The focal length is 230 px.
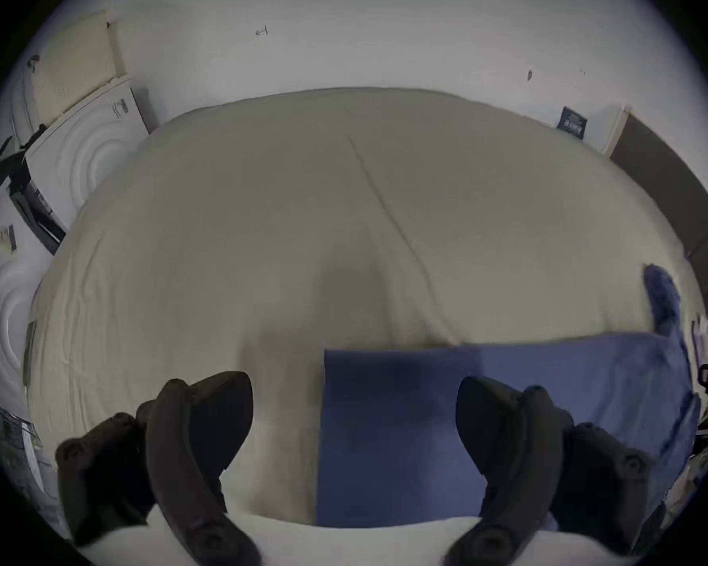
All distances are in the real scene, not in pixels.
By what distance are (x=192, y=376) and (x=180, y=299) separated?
0.07 meters

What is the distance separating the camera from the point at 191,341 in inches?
5.28

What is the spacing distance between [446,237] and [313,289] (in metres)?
0.12

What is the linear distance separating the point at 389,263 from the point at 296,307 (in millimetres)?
73

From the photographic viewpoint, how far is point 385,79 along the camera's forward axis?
56.4cm

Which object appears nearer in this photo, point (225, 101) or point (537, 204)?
point (537, 204)

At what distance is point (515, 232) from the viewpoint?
18.0cm

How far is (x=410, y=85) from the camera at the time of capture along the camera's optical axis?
1.870 ft

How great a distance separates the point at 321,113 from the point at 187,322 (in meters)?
0.44

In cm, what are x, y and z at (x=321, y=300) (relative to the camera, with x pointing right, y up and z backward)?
(-2.2, -1.2, -14.9)

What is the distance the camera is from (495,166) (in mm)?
250

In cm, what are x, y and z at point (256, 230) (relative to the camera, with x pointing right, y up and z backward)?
(-8.7, 4.6, -18.6)

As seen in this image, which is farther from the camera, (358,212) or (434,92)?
(434,92)

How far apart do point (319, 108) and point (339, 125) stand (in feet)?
0.52

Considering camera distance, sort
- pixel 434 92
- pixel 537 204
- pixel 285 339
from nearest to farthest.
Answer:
pixel 285 339
pixel 537 204
pixel 434 92

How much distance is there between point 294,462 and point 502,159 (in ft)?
1.41

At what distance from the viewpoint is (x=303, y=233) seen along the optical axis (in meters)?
0.18

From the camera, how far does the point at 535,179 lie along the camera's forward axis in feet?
0.79

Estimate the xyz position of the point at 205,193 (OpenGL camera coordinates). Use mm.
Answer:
(-186, 111, -228)

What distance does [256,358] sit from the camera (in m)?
0.13

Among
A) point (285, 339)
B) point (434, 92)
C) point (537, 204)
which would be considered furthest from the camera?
point (434, 92)

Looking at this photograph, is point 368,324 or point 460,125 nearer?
point 368,324

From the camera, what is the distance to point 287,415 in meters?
0.11
